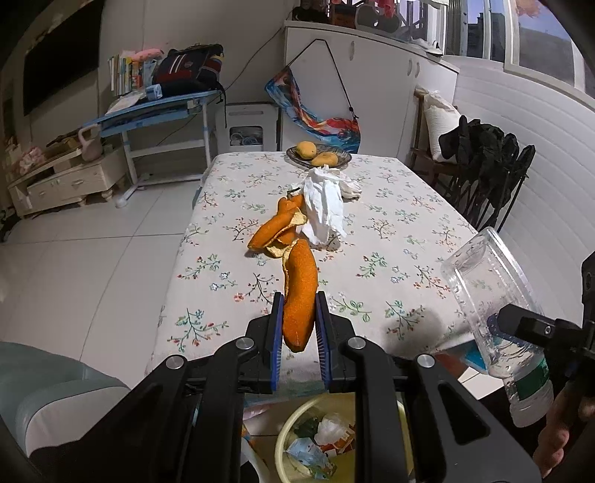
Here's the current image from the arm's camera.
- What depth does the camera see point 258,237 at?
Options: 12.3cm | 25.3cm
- 25.3cm
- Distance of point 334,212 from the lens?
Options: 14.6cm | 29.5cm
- 29.5cm
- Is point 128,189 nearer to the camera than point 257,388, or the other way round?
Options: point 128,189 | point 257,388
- point 257,388
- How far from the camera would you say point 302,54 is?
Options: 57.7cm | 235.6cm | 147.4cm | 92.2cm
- 92.2cm
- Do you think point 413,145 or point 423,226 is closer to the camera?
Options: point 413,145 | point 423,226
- point 423,226
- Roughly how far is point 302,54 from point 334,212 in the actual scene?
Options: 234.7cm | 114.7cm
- 114.7cm
